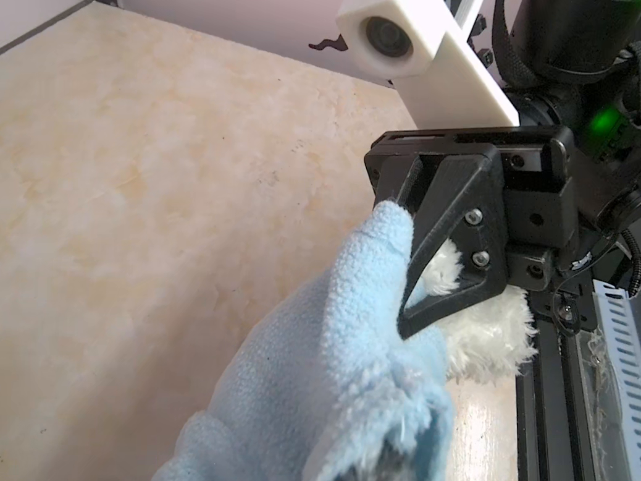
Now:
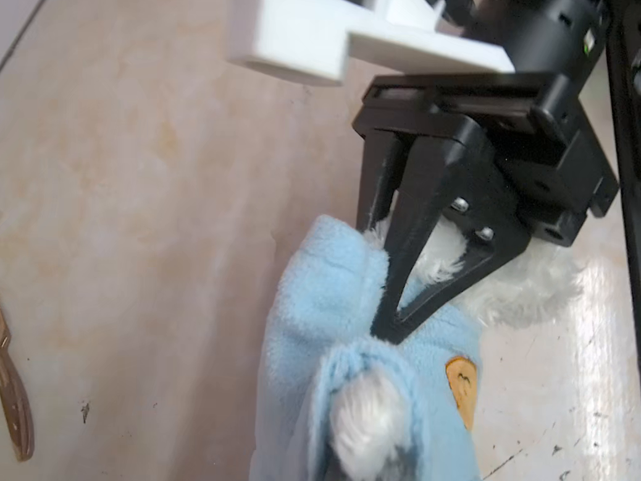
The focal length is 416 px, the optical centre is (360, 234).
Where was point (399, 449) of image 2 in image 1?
moved
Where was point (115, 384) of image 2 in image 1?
[0, 400]
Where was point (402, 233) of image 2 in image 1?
moved
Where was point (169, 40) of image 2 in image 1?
[157, 100]
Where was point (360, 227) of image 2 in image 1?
moved
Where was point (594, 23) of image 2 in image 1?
moved
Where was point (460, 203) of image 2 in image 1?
moved
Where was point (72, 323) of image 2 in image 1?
out of view
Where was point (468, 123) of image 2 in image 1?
moved
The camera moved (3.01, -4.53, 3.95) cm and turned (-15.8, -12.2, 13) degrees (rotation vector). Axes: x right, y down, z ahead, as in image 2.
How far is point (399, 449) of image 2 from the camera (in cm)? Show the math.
Match in image 1: it moved, so can't triangulate
Estimated depth ≈ 8.2 cm
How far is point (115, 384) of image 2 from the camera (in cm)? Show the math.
Match in image 1: (0, 400)
Lens distortion: small, but non-square pixels can throw off triangulation
Estimated depth ≈ 33.7 cm
